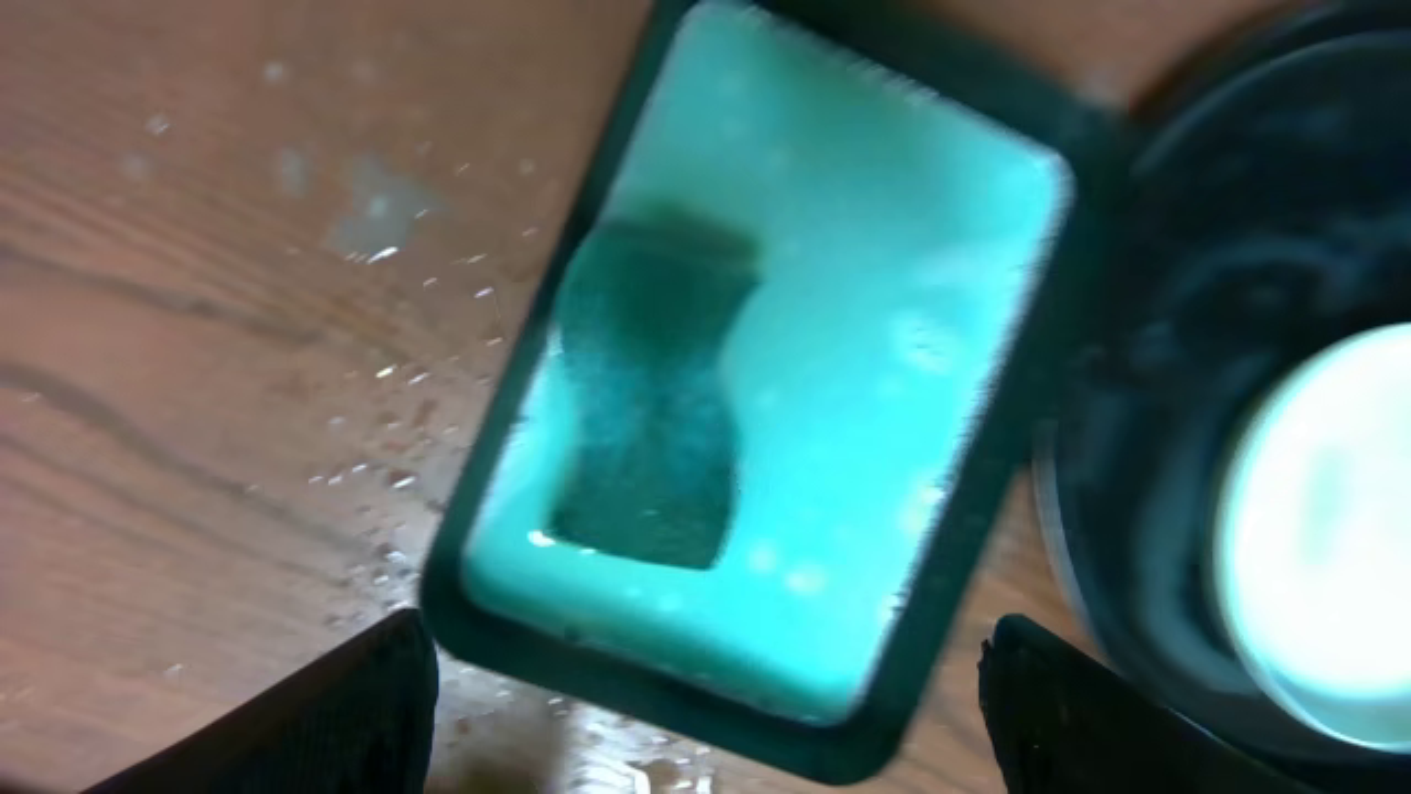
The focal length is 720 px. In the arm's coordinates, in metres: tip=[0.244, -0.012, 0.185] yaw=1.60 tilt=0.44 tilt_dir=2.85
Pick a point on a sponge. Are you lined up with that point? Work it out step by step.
Sponge: at (664, 279)
Where the gripper would land: (641, 476)
Gap right in the picture ~ 0.008 m
Gap up in the picture ~ 0.071 m
Picture right, in the arm's axes = (cos(yaw), sin(yaw)) = (cos(1.60), sin(1.60)) = (-0.029, 1.000)
Picture up, in the arm's axes = (-sin(yaw), cos(yaw)) = (-1.000, -0.029)
Move = gap right * picture right + gap up * picture up = 0.008 * (-0.029, 1.000) + 0.071 * (-1.000, -0.029) = (-0.071, 0.006) m
New position = tip + move = (0.244, -0.012) + (-0.071, 0.006) = (0.173, -0.006) m
Distance to move = sqrt((-0.071)**2 + 0.006**2) = 0.071 m
Lined up (within 0.02 m)? 0.071 >= 0.02, so no
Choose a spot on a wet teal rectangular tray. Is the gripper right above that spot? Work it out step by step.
Wet teal rectangular tray: at (816, 640)
Where the gripper would land: (641, 476)
Gap right in the picture ~ 0.074 m
Gap up in the picture ~ -0.073 m
Picture right, in the arm's axes = (cos(yaw), sin(yaw)) = (cos(1.60), sin(1.60)) = (-0.029, 1.000)
Picture up, in the arm's axes = (-sin(yaw), cos(yaw)) = (-1.000, -0.029)
Move = gap right * picture right + gap up * picture up = 0.074 * (-0.029, 1.000) + (-0.073) * (-1.000, -0.029) = (0.071, 0.076) m
New position = tip + move = (0.244, -0.012) + (0.071, 0.076) = (0.315, 0.064) m
Distance to move = sqrt(0.071**2 + 0.076**2) = 0.104 m
Lined up (within 0.02 m)? 0.104 >= 0.02, so no
